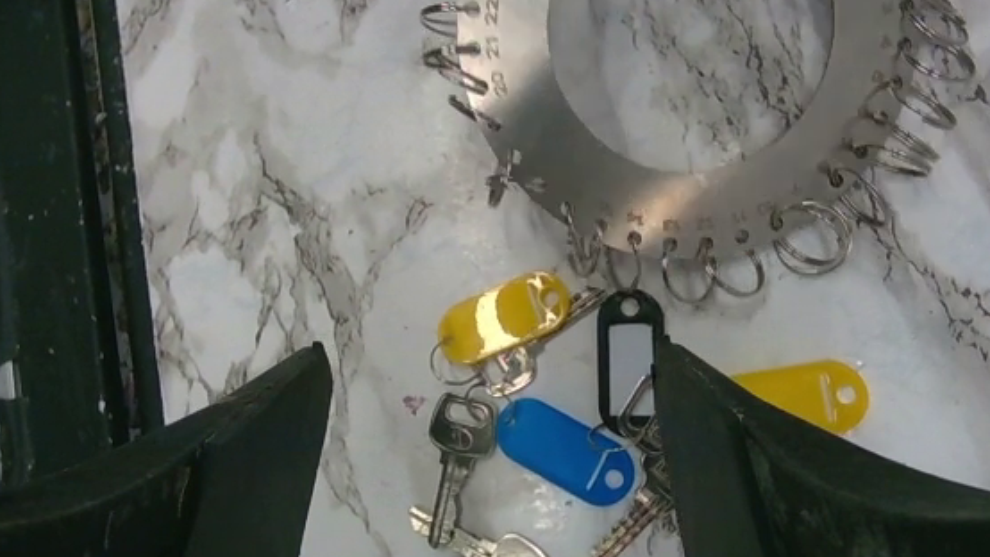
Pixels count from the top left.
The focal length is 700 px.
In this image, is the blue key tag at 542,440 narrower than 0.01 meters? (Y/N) N
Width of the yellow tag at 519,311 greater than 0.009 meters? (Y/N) Y
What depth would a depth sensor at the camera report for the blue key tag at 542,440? 0.233 meters
